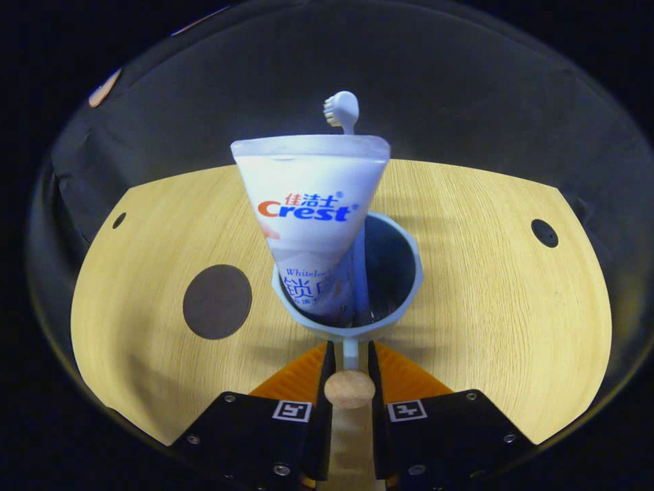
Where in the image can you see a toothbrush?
(342, 112)

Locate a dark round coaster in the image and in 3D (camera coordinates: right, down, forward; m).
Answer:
(217, 301), at (-0.119, 0.067, 0.207)

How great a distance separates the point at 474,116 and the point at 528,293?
0.248m

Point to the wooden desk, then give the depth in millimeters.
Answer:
[489, 307], 158 millimeters

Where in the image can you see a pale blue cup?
(397, 310)

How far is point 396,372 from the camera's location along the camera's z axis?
0.308 feet

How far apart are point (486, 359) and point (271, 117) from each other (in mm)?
403

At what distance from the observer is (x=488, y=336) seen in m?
0.141

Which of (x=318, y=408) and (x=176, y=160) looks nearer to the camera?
(x=318, y=408)

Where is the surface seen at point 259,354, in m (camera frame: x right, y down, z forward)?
(-0.065, 0.111, 0.171)

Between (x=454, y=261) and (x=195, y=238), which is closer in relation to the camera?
(x=454, y=261)

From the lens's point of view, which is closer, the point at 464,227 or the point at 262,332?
the point at 262,332

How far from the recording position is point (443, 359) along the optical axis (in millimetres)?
140

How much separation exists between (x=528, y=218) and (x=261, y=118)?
1.359ft

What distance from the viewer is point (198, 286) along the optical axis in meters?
0.221

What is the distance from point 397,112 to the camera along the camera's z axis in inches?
8.39

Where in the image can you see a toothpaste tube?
(308, 211)

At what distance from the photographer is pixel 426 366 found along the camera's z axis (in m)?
0.142

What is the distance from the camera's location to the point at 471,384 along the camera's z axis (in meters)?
0.119

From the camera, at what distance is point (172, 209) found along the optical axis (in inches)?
12.87

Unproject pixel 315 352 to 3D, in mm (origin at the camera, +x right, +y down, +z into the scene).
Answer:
(-9, 77, 123)

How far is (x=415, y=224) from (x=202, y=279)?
0.846ft
